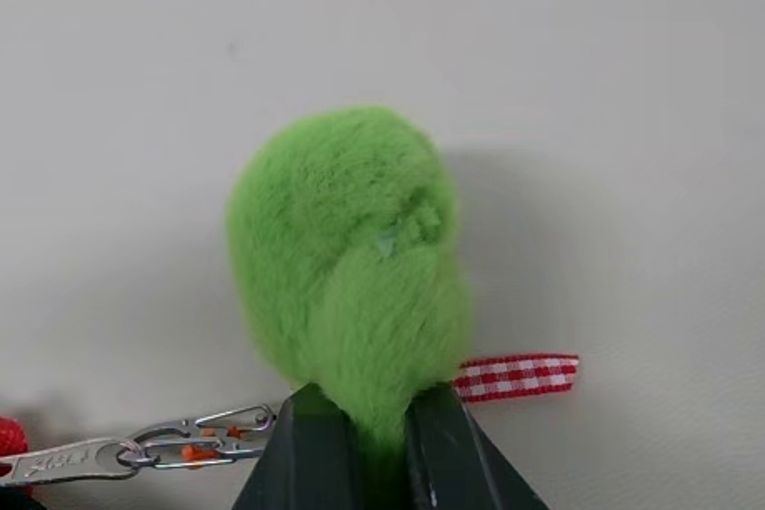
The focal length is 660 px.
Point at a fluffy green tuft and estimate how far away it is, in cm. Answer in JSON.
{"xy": [344, 210], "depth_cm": 8.6}
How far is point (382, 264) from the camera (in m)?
0.08
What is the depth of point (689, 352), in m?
0.11
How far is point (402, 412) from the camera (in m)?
0.08
